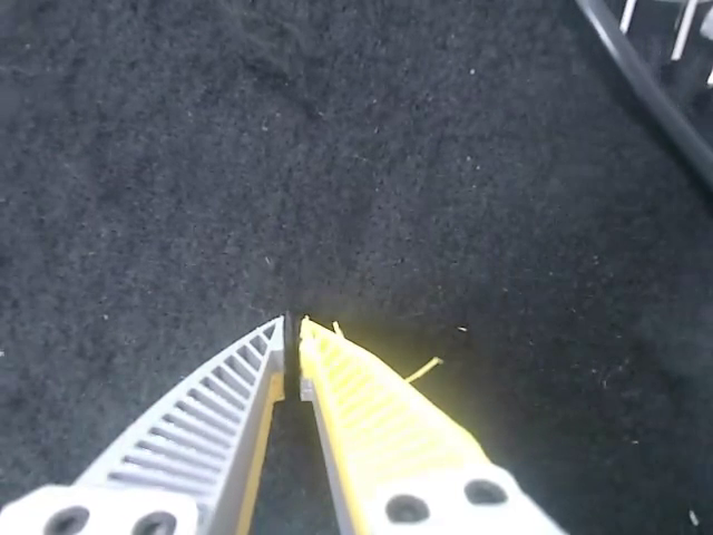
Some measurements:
### Depth reading at the spot at (524, 492)?
A: 3.5 cm B: 6.4 cm C: 21.3 cm D: 11.7 cm
D

### Where along the depth axis is the spot at (666, 196), counting from the camera?
A: 4.0 cm B: 11.6 cm C: 6.8 cm
B

### I need to know: is the spot at (220, 331) over 7.5 cm from the camera?
A: Yes B: No
A

### How far is the spot at (524, 492) to the spot at (189, 161)?
A: 104.3 cm B: 23.4 cm C: 11.1 cm D: 49.4 cm
C

### What's the straight distance from the spot at (220, 331) over to the spot at (325, 80)?
A: 3.4 cm B: 6.5 cm
B

